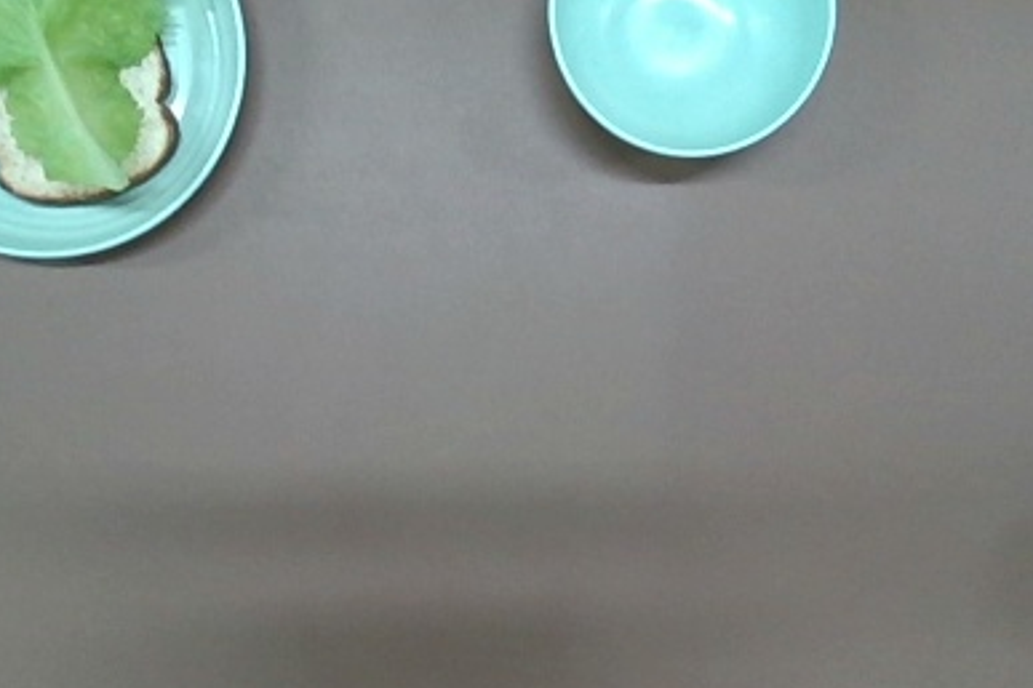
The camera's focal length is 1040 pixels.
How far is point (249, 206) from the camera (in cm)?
53.1
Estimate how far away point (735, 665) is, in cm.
57.1
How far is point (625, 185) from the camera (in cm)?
54.0
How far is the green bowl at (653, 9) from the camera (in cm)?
49.5
